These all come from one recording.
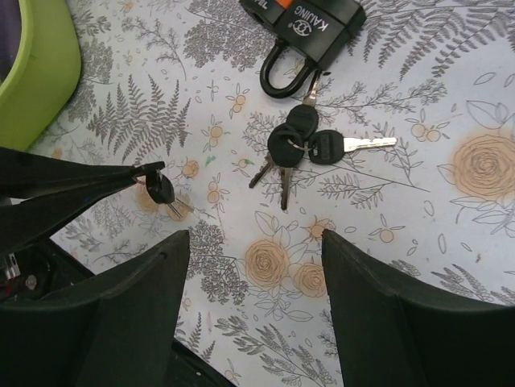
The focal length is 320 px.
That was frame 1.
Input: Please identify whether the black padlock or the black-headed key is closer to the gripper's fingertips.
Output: the black-headed key
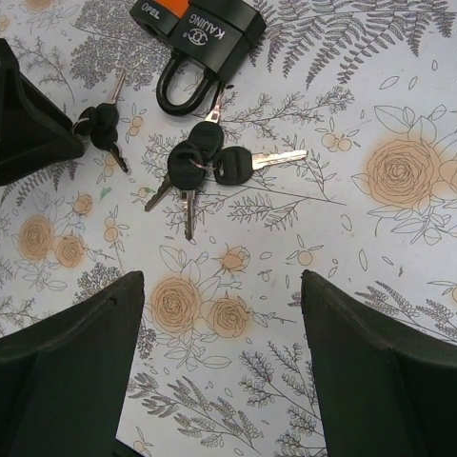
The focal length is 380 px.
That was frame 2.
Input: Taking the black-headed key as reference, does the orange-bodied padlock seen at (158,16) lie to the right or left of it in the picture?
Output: left
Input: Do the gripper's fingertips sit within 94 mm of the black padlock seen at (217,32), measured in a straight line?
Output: no
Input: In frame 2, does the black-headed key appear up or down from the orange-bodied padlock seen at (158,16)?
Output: down
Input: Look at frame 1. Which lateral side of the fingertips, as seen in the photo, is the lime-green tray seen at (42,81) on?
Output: left
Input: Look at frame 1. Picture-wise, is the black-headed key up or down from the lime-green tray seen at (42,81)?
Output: down
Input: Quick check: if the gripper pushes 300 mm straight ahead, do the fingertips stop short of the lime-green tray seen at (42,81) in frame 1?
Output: no
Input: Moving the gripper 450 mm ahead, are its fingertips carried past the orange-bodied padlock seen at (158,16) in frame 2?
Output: yes
